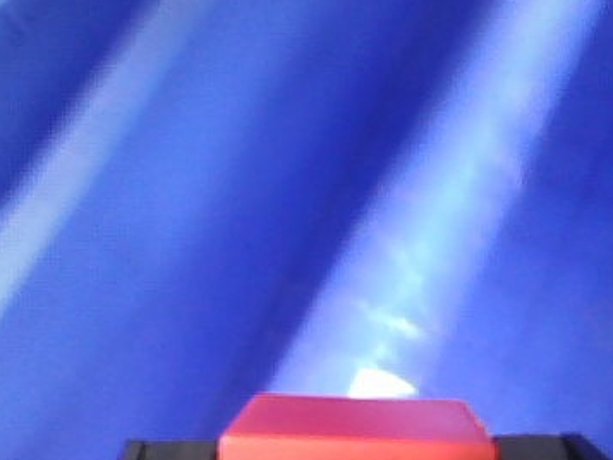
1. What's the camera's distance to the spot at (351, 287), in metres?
0.410 m
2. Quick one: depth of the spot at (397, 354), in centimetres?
39.1 cm
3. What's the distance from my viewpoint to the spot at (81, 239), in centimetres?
27.8 cm
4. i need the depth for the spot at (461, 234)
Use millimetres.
412 mm
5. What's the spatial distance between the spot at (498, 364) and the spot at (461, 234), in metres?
0.069 m
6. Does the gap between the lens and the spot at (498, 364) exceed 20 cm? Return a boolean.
true
